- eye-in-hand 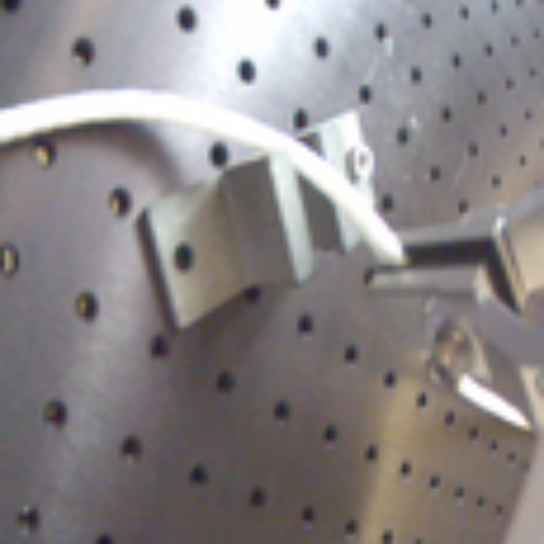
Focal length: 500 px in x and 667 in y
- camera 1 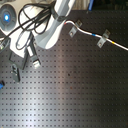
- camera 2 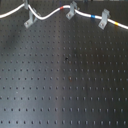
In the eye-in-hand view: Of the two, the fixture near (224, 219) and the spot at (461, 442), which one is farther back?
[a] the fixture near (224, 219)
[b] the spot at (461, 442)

b

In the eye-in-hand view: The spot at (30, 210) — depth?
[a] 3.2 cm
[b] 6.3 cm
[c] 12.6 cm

c

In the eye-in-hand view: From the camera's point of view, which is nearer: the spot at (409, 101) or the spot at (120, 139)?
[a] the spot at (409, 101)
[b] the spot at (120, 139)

b

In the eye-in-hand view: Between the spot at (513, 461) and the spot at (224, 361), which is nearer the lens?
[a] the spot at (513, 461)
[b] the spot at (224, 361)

b

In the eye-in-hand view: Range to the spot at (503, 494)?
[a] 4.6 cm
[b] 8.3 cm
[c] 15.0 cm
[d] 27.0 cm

d

